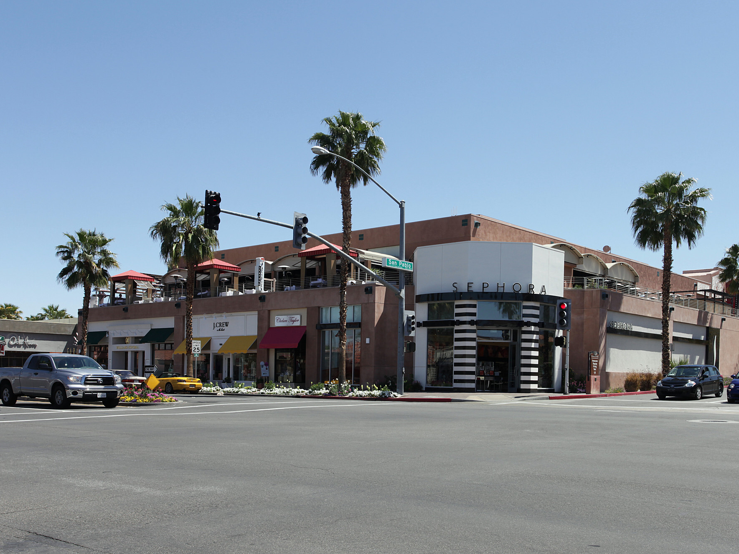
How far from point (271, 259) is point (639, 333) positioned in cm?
2686

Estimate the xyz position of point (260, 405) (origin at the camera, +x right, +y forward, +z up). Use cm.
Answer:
(-392, 2553, -460)

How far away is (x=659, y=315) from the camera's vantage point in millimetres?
45543

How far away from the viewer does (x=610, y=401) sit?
30.1 meters

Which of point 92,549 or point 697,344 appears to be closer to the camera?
point 92,549

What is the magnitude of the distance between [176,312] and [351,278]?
54.0ft

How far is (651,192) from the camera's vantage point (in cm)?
4286

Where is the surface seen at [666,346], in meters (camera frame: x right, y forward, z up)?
(17.76, 41.88, -4.14)

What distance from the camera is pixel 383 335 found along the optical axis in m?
39.9

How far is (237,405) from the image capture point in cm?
2525

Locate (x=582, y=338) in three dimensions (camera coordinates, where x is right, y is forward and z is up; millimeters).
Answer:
(12022, 39773, -3494)

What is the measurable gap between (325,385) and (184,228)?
13.4 meters

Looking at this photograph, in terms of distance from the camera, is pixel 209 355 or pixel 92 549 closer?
pixel 92 549

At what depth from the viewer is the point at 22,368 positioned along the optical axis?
2430 centimetres

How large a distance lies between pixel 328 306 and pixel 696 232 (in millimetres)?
22568

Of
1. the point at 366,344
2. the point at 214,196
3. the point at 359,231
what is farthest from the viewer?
the point at 359,231

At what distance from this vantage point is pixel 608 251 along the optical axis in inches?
2155

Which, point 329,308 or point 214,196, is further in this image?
point 329,308

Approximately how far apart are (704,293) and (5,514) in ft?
210

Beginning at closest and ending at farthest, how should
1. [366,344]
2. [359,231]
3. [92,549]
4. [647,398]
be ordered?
[92,549] → [647,398] → [366,344] → [359,231]

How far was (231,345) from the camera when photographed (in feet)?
157

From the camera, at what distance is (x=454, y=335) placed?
36.5 meters

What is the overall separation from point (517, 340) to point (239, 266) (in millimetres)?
23965
